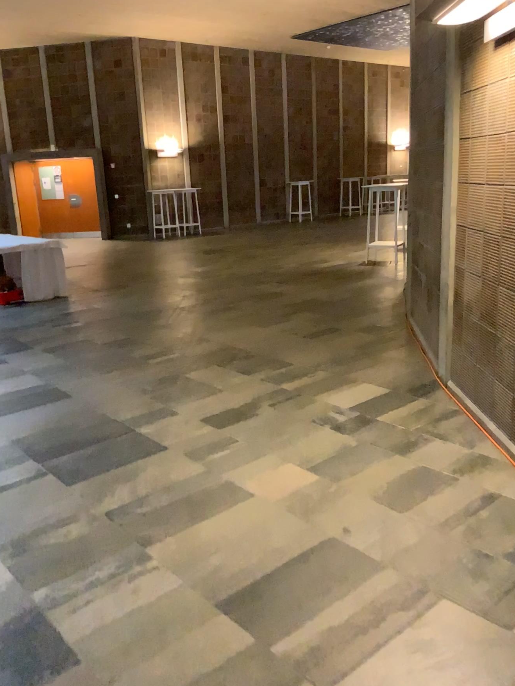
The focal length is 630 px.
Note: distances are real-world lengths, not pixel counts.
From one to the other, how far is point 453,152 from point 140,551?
303 centimetres

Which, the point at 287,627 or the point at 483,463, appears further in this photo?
the point at 483,463

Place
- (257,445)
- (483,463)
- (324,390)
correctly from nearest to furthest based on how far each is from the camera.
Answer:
(483,463), (257,445), (324,390)

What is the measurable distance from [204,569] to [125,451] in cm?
116

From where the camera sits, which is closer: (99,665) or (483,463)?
(99,665)

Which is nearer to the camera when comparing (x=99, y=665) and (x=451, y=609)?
(x=99, y=665)

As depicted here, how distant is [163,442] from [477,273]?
199 cm

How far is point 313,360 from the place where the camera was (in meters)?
4.79

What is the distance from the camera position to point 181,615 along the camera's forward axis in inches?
83.7

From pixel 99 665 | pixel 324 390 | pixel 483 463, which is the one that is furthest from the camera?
pixel 324 390

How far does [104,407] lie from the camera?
13.2 ft

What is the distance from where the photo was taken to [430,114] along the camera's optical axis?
4.37 metres

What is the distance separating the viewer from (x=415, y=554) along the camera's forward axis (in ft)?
7.90

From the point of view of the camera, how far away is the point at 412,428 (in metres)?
3.54

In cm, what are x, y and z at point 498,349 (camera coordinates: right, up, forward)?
(121, -3, 318)

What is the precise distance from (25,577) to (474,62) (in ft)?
11.0

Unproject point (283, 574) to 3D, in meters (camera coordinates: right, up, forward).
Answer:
(0.10, -0.85, 2.32)

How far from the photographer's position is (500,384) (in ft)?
10.3

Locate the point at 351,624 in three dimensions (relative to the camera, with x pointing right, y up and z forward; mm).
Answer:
(302, -908, 2053)

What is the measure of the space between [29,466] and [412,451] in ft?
6.52

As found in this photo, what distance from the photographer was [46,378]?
15.2ft

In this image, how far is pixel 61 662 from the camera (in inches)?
76.7

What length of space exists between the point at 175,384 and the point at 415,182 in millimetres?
2397
